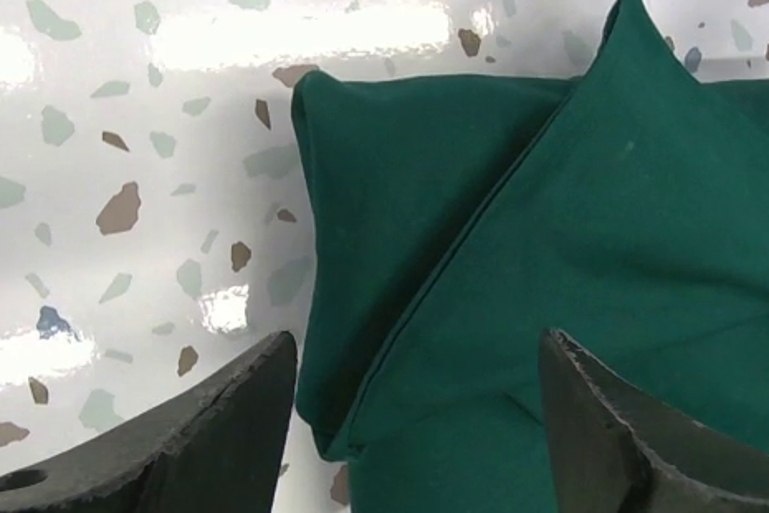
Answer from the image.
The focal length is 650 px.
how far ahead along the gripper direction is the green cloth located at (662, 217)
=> 9.7 centimetres
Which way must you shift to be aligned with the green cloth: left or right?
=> right
